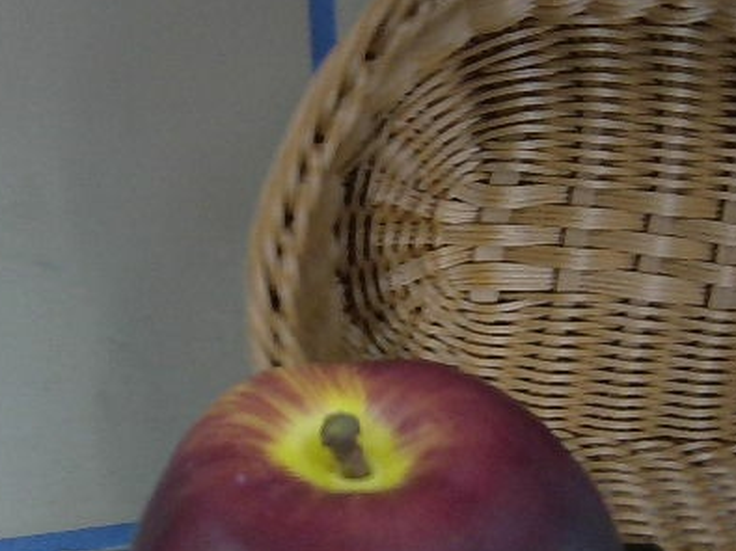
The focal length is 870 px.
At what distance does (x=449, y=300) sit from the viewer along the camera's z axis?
0.34 meters

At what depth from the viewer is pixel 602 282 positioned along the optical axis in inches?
13.81

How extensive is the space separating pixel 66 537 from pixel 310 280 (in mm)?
149

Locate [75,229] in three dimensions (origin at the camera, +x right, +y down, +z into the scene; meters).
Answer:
(-0.105, -0.016, 0.305)

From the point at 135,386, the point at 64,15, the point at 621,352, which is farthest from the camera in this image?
the point at 621,352

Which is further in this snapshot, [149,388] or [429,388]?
[149,388]

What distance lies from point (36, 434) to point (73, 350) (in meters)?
0.04

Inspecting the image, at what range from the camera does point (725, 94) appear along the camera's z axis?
0.34 m

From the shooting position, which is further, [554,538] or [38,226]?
[38,226]

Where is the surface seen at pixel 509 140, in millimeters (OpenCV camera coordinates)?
(53, -51, 329)

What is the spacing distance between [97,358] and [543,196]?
18.0 centimetres

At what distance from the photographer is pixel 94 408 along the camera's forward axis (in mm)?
323

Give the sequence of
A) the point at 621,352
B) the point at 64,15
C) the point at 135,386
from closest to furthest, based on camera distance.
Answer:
the point at 64,15 → the point at 135,386 → the point at 621,352

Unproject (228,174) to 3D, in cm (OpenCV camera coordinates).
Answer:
(-5.1, -3.7, 31.3)

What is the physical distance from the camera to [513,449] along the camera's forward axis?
13.8 cm

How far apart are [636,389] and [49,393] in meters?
0.23

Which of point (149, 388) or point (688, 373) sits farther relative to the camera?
point (688, 373)

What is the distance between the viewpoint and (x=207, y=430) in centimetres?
14.7

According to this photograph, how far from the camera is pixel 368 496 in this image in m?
0.13

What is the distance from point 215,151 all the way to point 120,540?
0.16 meters

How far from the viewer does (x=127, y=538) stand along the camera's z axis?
1.112 feet

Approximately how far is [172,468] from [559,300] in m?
0.23

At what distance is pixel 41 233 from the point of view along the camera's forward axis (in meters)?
0.30
